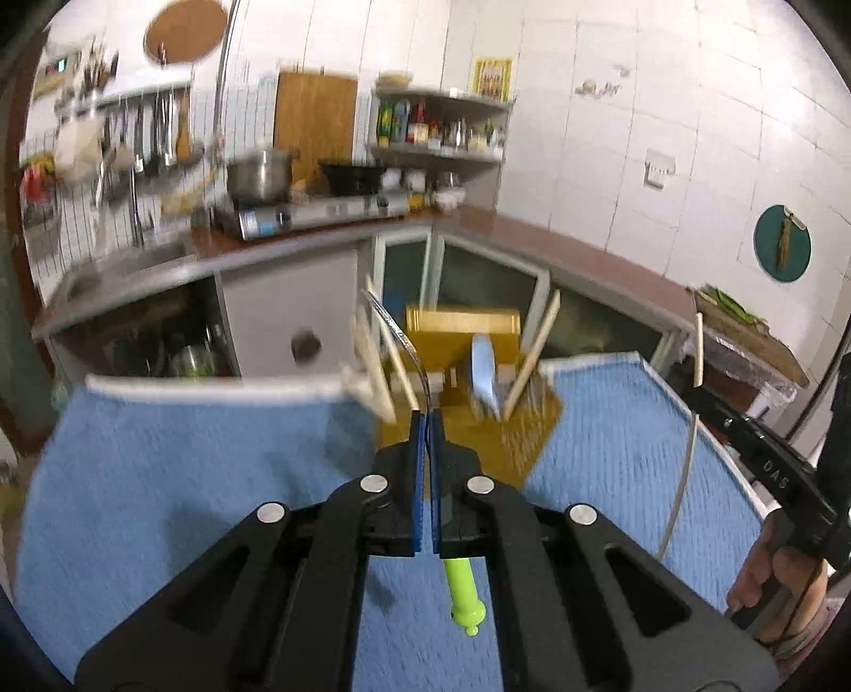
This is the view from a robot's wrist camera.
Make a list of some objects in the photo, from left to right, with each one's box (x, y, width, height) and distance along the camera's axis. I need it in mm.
- gas stove: [214, 191, 195, 50]; 922 mm
- steel pot: [227, 149, 72, 58]; 896 mm
- wooden cutting board: [273, 71, 84, 122]; 1201 mm

